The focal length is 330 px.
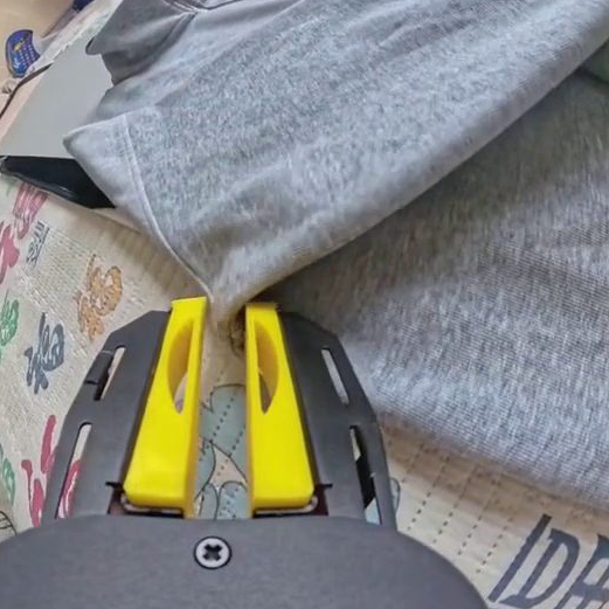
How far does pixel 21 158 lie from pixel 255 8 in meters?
0.65

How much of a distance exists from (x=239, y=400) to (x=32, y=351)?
307 millimetres

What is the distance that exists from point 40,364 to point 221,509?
0.28 metres

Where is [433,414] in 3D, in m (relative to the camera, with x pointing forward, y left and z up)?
(0.146, -0.061, -0.050)

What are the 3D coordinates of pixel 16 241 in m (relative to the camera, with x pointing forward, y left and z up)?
(0.424, 0.503, 0.114)

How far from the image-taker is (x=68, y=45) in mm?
811

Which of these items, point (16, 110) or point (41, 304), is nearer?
point (41, 304)

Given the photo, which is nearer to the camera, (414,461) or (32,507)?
(414,461)

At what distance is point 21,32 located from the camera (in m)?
0.97

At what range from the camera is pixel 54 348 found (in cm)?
28.6

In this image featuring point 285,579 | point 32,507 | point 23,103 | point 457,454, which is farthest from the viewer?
point 23,103

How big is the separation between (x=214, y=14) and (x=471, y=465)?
0.55 m

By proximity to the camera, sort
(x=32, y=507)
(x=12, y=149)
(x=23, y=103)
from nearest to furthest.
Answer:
(x=32, y=507), (x=12, y=149), (x=23, y=103)

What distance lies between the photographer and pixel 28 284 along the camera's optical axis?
1.139ft

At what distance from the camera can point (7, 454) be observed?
0.890 ft

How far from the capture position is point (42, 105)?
0.59m

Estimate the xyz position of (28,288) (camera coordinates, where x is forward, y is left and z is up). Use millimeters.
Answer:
(346, 378, 21)

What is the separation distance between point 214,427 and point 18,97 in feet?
5.54

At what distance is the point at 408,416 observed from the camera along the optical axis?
149mm

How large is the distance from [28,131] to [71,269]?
26.08 inches

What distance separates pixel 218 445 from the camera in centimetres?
19.5

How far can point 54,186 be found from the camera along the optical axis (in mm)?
367

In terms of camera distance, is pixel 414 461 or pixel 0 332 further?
pixel 0 332
